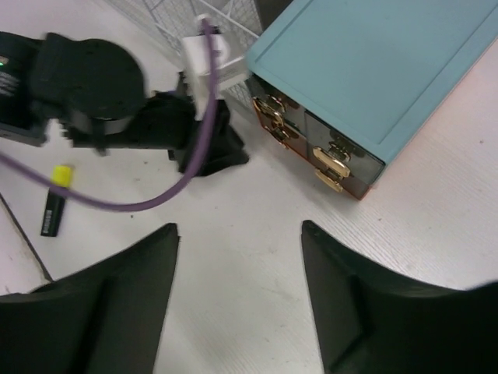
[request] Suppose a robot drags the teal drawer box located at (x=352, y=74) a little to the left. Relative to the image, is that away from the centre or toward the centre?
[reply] Toward the centre.
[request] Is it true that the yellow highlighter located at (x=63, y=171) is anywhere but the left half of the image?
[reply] No.
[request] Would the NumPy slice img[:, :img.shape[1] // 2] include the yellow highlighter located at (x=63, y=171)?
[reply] Yes.
